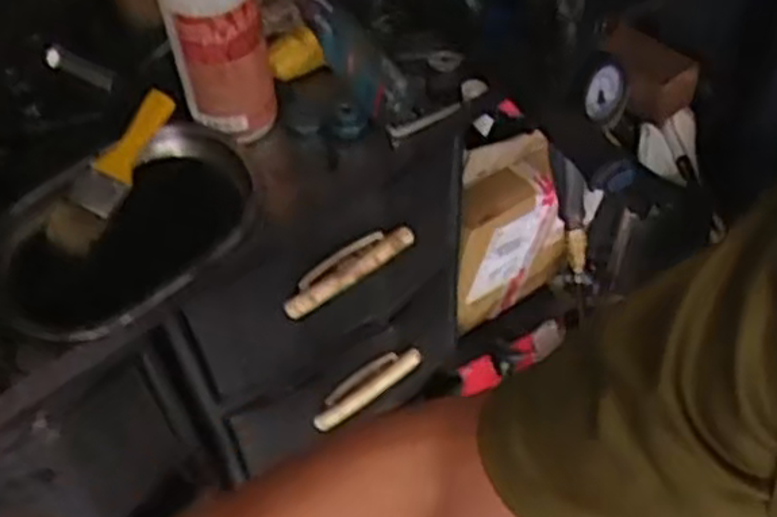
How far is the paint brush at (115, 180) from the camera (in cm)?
73.3
